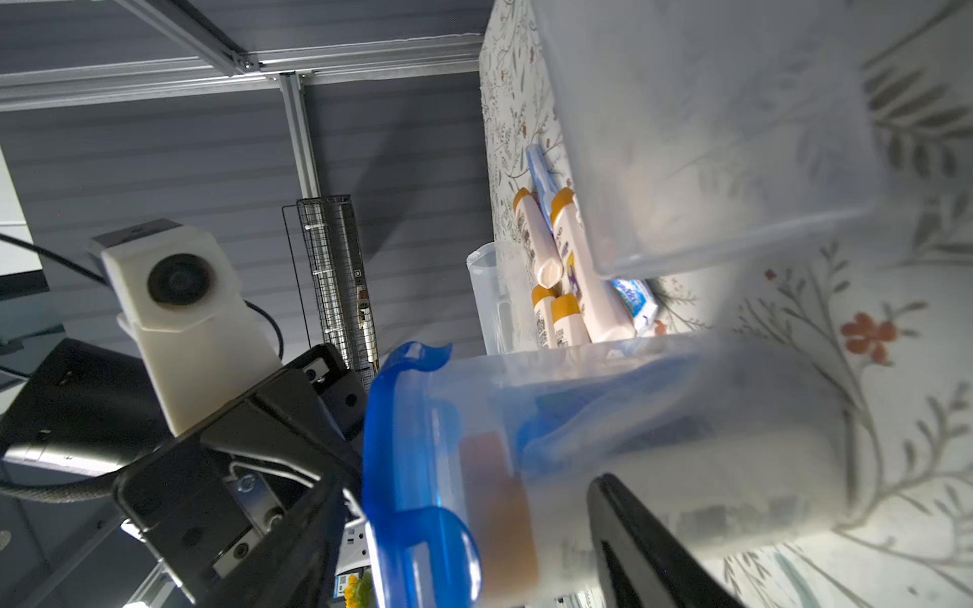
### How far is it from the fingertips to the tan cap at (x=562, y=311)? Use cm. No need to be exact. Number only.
23

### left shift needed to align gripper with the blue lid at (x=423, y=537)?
yes

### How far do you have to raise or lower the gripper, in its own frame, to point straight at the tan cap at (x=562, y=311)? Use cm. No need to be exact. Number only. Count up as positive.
-6

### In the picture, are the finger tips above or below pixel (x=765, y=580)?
above

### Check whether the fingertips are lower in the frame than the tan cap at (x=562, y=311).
yes

